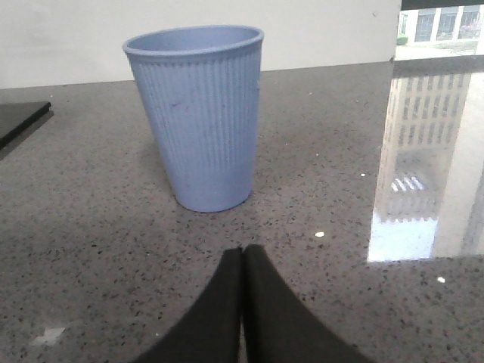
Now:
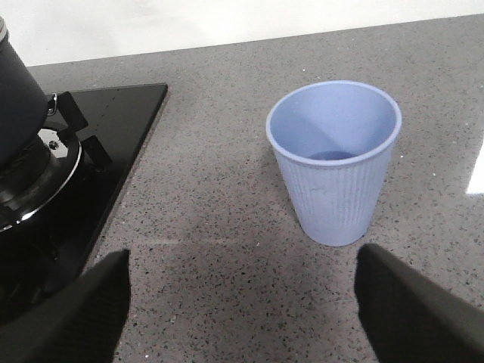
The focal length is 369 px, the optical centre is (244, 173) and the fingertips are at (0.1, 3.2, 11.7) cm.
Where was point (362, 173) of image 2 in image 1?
[225, 77]
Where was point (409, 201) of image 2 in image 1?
[293, 174]
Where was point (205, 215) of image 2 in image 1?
[60, 198]
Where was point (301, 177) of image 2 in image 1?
[158, 88]
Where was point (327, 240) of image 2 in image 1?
[202, 200]
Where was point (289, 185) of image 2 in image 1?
[150, 113]
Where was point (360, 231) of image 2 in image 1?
[237, 186]
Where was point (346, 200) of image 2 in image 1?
[213, 122]
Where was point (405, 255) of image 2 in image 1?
[287, 214]
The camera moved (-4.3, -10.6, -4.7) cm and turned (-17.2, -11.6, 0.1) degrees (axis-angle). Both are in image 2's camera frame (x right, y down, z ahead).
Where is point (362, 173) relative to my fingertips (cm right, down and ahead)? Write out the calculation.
Match in image 1: (225, 77)
Lens distortion: small
Corrected for the turn = (225, 77) rotated by (17.2, 11.6, -0.1) degrees = (303, -58)
Parallax in y = -58 - 173 = -231 px
Pixels from centre = -58 - 173 = -231 px
Depth = (focal length * move down - pixels from centre * move ahead) / parallax = (369 * (-10.6) - (-231) * (-4.7)) / (-231) = (-3911.4 - 1085.7) / (-231) = -4997.1 / (-231) = 21.6 cm
Right of the camera = (x - centre x) * depth / focal length = (362 - 244) * 21.6 / 369 = 6.9 cm
Down from the camera = (y - centre y) * depth / focal length = (173 - 173) * 21.6 / 369 = 0.0 cm
Offset = (right, down, depth) - fingertips = (6.9, 0.0, 21.6) - (0.1, 3.2, 11.7) = (6.8, -3.2, 9.9) cm
Would the fingertips close on that exact spot? no
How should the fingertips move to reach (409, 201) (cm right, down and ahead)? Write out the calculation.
Match in image 1: (293, 174)
Lens distortion: small
Corrected for the turn = (293, 174) rotated by (17.2, 11.6, -0.1) degrees = (377, 56)
Parallax in y = 56 - 201 = -145 px
Pixels from centre = 56 - 173 = -117 px
Depth = (focal length * move down - pixels from centre * move ahead) / parallax = (369 * (-10.6) - (-117) * (-4.7)) / (-145) = (-3911.4 - 549.9) / (-145) = -4461.3 / (-145) = 30.8 cm
Right of the camera ≈ 13.6 cm
Down from the camera ≈ 2.3 cm
Offset = (right, down, depth) - fingertips = (13.6, 2.3, 30.8) - (0.1, 3.2, 11.7) = (13.5, -0.9, 19.1) cm
Would the fingertips close on that exact spot? no
